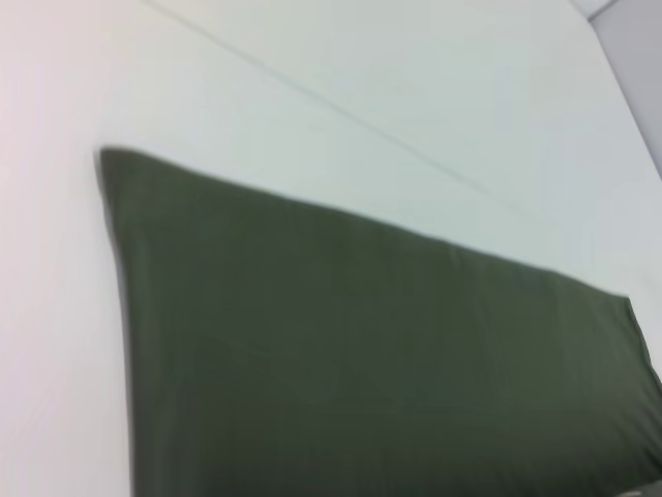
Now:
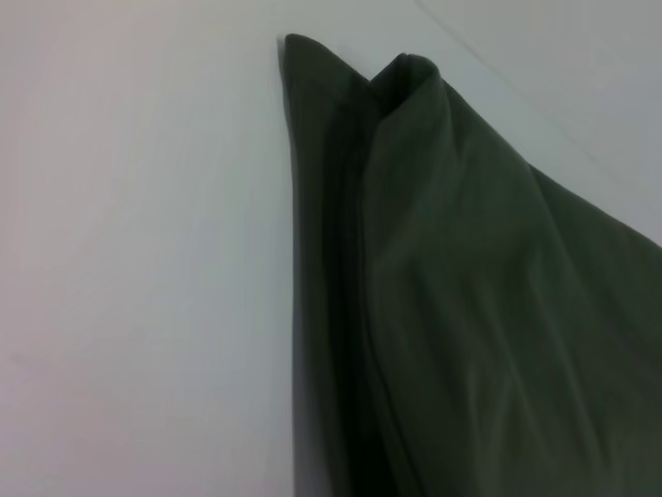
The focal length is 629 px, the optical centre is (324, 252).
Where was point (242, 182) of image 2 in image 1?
[58, 301]
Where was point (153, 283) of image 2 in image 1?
out of view
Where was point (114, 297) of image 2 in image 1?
out of view
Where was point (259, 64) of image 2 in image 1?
[69, 171]
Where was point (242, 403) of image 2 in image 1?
out of view
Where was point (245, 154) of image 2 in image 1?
[59, 271]
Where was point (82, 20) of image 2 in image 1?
out of view
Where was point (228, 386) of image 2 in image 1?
out of view
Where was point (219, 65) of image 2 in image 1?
[23, 184]
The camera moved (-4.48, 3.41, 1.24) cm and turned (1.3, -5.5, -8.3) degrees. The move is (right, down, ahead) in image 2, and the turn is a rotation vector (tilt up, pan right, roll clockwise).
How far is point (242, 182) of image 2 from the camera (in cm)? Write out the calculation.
Same point in image 1: (58, 301)
Lens distortion: small
Without the rotation = (58, 301) rotated by (-1.3, 5.5, 8.3) degrees = (121, 280)
Shift in x = 121 - 242 = -121 px
Pixels from centre = 121 - 324 = -203 px
Depth = (focal length · move right - pixels from centre · move ahead) / shift = (629 · (-4.48) - (-203) · 1.24) / (-121) = (-2817.92 - (-251.72)) / (-121) = -2566.2 / (-121) = 21.2 cm
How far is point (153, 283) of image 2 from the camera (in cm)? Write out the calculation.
Same point in image 1: out of view, so can't triangulate
Depth ≈ 17.9 cm
